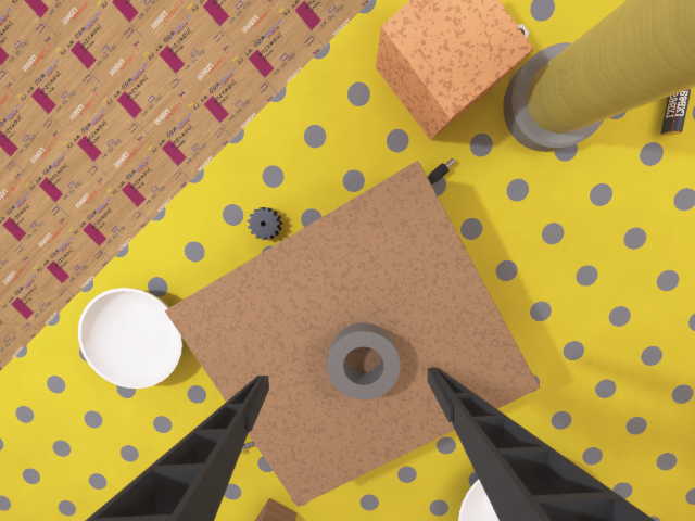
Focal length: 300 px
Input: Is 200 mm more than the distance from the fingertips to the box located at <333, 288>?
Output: Yep
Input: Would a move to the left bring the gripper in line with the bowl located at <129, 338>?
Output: Yep
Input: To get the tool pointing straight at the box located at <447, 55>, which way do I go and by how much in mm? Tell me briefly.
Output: I'd say 77 mm right and 198 mm up.
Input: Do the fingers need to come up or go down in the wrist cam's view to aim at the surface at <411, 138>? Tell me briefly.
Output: Shift up, then it points at the surface at <411, 138>.
